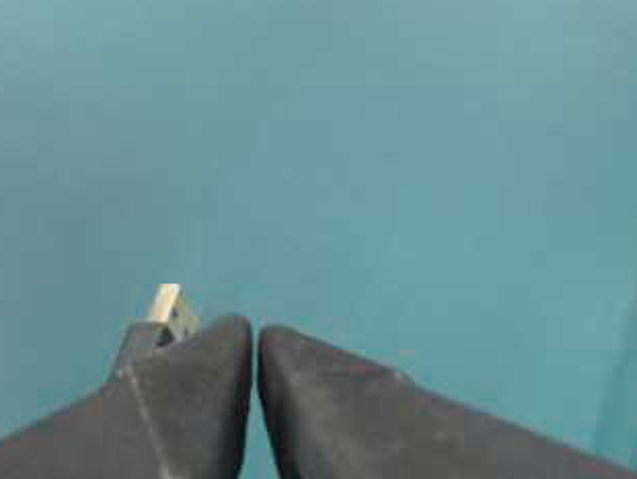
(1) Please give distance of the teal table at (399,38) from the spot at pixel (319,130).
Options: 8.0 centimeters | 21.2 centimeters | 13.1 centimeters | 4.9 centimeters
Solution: 4.9 centimeters
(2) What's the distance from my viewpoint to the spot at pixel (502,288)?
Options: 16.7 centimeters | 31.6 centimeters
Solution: 31.6 centimeters
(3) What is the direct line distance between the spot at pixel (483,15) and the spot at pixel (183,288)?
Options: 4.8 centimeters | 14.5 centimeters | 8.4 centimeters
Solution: 14.5 centimeters
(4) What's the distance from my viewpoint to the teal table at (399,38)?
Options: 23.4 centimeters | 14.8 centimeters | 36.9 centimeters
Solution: 36.9 centimeters
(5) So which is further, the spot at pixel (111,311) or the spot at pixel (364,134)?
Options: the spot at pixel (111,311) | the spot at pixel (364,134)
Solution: the spot at pixel (364,134)
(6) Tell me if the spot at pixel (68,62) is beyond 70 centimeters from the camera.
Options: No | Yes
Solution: No
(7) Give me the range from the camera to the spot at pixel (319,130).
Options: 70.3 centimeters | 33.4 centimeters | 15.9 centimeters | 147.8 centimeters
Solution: 33.4 centimeters
